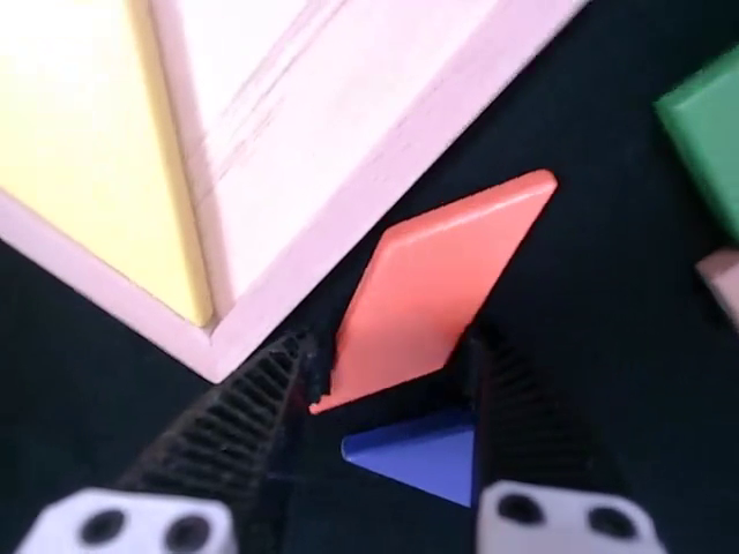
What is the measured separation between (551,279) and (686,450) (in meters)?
0.066

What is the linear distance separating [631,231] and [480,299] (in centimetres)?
3.5

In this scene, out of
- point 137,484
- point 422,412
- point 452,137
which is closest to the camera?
point 137,484

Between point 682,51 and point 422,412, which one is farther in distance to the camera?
point 422,412

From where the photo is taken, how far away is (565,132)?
0.345ft

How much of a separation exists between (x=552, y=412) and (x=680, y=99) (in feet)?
0.201

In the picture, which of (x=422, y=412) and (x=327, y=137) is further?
(x=422, y=412)

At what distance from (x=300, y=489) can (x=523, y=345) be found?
7.3 cm

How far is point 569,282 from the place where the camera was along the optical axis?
119 mm

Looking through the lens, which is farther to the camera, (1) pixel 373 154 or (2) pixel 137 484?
(1) pixel 373 154

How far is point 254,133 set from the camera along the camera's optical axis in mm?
106

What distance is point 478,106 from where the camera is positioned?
99mm

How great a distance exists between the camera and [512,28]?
95mm

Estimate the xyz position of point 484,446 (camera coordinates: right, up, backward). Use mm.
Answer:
(20, -29, -86)

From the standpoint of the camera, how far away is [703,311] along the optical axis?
0.398 feet

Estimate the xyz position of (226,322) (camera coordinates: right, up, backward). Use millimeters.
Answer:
(-31, -12, -118)

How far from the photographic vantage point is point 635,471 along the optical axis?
0.464ft

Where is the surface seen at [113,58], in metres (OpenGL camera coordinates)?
(-0.045, 0.038, -0.095)

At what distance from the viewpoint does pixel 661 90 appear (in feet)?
0.335

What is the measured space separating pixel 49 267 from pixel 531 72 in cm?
10.7

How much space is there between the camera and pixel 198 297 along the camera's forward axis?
4.54 inches

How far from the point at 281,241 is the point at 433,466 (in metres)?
0.067

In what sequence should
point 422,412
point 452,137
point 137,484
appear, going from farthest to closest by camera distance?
1. point 422,412
2. point 452,137
3. point 137,484
